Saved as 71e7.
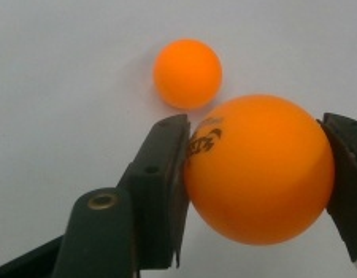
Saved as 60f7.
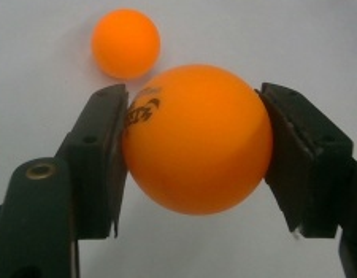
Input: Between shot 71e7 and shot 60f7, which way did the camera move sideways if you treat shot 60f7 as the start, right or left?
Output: left
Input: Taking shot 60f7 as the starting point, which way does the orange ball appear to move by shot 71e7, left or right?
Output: right
